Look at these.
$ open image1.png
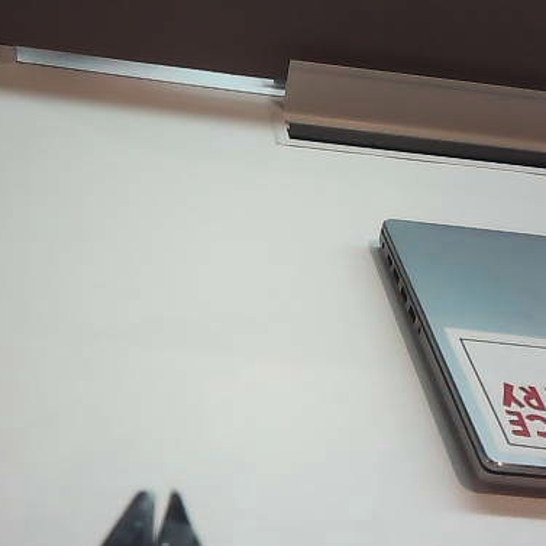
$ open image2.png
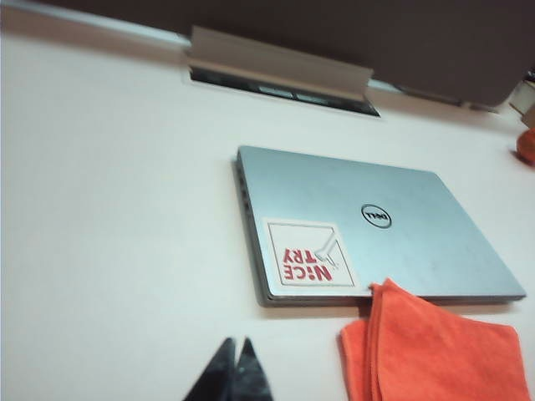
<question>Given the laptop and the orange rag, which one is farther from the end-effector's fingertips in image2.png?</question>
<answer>The laptop.</answer>
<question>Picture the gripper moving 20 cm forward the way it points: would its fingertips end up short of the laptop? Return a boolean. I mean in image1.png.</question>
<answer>True</answer>
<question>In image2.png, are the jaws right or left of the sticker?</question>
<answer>Left.</answer>
